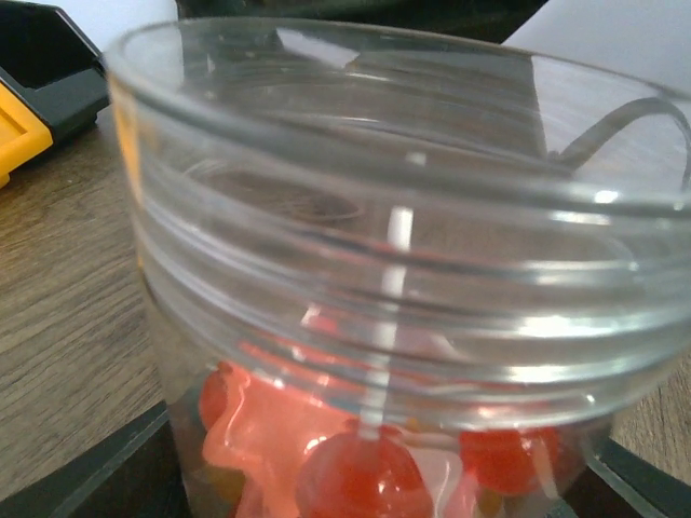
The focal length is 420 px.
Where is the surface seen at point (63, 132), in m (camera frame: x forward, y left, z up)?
(0.253, 0.173, 0.079)

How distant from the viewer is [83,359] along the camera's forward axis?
0.155m

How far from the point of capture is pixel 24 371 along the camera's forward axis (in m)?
0.147

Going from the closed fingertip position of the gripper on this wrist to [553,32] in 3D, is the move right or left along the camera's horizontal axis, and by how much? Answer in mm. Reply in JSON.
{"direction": "right", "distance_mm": 237}

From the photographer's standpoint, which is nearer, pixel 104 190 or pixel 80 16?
pixel 104 190

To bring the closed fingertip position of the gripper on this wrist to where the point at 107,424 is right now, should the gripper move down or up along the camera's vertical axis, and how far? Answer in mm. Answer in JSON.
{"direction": "down", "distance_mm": 18}

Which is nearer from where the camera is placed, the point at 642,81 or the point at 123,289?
the point at 123,289

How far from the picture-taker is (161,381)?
15.2cm

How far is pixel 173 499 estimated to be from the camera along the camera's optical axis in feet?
0.251

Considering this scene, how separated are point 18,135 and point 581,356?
0.993 feet

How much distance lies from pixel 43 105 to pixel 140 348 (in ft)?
0.578

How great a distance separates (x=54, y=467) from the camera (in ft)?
0.402

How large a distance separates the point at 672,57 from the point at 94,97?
22.40 inches

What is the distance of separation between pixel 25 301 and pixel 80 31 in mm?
244

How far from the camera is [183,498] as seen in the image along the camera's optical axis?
8.0cm

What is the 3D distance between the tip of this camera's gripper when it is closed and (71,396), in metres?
0.106

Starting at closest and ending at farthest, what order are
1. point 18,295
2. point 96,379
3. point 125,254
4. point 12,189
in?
point 96,379 < point 18,295 < point 125,254 < point 12,189

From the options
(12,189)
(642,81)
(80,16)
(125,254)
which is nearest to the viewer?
(125,254)

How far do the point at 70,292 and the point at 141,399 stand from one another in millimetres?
70

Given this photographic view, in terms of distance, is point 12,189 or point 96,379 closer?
point 96,379

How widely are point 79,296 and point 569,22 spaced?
0.556m

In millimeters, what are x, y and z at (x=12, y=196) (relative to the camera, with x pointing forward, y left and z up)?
(235, 189, 37)

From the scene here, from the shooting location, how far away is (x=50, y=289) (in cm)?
18.1

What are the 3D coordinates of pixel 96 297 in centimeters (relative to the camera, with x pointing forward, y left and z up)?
(18.1, 11.0, -1.5)

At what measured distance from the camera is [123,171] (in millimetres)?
278

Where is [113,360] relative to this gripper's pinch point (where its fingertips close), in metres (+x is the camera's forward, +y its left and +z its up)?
(0.061, 0.088, -0.002)

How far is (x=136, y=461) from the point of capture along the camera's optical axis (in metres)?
0.065
